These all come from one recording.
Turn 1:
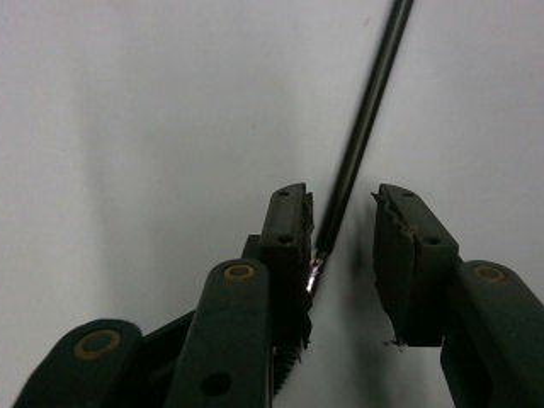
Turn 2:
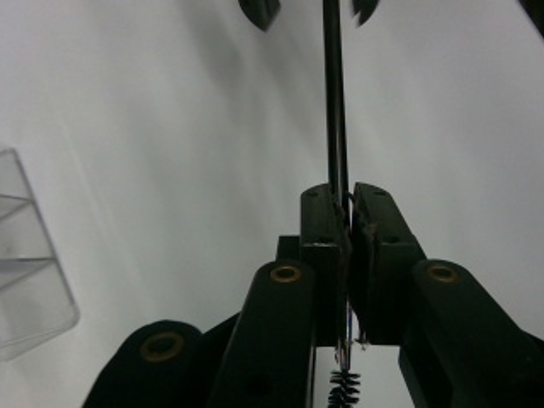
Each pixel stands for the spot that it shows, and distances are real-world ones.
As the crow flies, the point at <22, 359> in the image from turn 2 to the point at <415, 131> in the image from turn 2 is 27.7 centimeters.
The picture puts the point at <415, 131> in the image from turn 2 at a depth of 21.0 centimeters.
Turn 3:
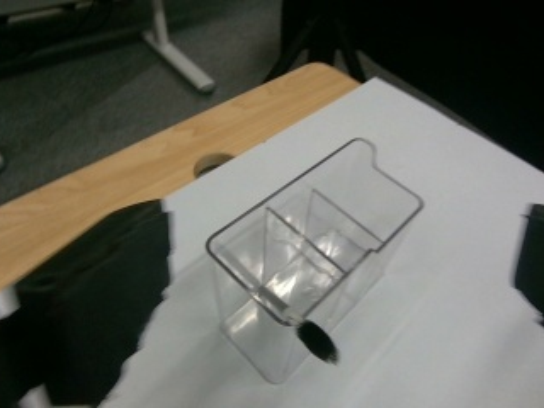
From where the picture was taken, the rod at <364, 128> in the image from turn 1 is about 11.0 centimeters away.
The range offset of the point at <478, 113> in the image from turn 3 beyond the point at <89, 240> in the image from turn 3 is 97.8 centimeters.
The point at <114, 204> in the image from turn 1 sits 13.0 centimeters from the camera.
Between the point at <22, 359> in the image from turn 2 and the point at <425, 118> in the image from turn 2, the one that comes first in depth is the point at <425, 118> in the image from turn 2.
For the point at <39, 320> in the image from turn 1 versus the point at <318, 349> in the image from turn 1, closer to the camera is the point at <318, 349> in the image from turn 1.
